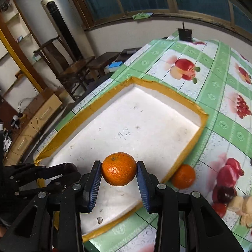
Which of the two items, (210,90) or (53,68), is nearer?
(210,90)

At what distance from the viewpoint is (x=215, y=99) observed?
0.221 m

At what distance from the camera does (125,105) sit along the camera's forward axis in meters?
0.255

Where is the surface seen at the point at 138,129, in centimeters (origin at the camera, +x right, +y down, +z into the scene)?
(2.3, 0.7, 21.8)

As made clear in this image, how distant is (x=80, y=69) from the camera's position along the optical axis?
1207 mm

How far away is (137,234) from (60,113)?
1.810 m

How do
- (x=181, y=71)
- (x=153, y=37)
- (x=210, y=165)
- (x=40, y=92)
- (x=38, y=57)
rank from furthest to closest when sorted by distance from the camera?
1. (x=40, y=92)
2. (x=38, y=57)
3. (x=153, y=37)
4. (x=181, y=71)
5. (x=210, y=165)

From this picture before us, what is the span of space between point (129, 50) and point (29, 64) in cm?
141.8

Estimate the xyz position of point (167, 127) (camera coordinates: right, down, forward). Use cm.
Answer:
(7.5, 0.2, 20.8)

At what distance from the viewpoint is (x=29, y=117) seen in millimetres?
1203

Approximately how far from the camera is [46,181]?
0.626 feet

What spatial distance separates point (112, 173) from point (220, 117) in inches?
9.46

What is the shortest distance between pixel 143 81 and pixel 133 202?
0.226m

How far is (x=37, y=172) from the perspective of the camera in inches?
5.54

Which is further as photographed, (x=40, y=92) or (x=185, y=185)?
(x=40, y=92)

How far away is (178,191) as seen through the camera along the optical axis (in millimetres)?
147

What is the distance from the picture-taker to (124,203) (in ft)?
0.500

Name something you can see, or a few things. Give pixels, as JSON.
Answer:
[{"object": "dark box", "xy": [185, 34]}]
